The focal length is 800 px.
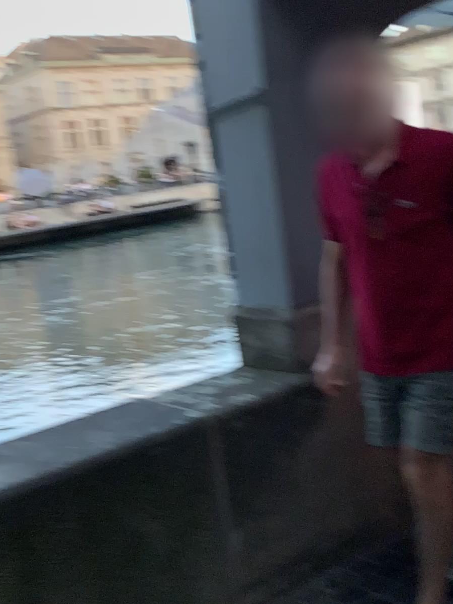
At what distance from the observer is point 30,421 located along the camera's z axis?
8.37 ft

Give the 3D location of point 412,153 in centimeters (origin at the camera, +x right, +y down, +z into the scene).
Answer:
(48, -39, 209)

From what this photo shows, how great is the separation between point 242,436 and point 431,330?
73 cm

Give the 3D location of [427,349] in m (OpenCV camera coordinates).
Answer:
(0.54, 0.13, 2.18)

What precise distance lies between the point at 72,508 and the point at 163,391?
2.03ft

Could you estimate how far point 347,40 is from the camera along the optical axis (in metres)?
2.91

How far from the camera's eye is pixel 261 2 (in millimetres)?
2631

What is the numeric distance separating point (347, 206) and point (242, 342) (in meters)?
0.93

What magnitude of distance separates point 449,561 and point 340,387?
2.22 feet

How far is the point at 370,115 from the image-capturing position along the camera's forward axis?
2.09 metres

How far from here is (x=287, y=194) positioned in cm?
280

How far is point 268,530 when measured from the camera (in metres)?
2.66

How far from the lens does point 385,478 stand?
299 cm

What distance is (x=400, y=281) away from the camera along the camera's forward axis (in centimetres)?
214

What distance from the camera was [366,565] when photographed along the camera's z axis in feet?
9.10

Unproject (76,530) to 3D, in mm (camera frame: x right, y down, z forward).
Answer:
(-417, 635, 2201)

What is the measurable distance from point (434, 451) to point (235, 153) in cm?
122
